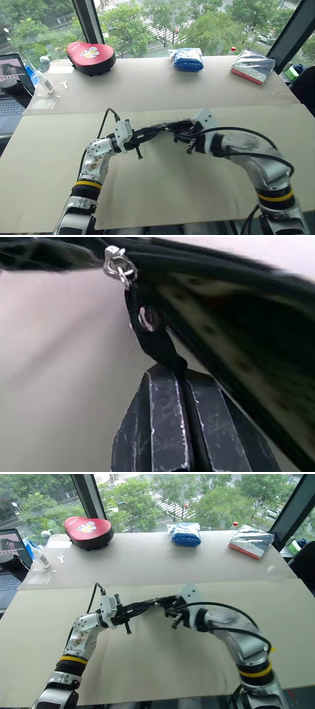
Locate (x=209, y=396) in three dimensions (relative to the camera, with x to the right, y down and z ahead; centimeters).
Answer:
(1.2, 0.9, 7.6)

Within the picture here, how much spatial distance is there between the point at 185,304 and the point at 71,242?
0.042m

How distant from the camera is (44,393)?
184mm

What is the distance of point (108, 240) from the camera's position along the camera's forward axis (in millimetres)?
93

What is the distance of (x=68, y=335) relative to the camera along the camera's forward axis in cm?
20.0

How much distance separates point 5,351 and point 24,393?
3.2cm

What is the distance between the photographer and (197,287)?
0.087 meters

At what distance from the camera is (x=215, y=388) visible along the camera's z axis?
0.080 metres

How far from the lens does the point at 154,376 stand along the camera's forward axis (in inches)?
3.27

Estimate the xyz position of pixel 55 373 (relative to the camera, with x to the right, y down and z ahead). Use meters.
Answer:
(-0.058, 0.011, 0.190)

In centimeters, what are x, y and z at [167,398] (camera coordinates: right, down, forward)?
(0.2, 0.9, 7.3)

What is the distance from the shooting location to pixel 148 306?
91 millimetres

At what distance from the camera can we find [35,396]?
7.26 inches

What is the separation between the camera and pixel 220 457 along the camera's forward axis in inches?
2.42
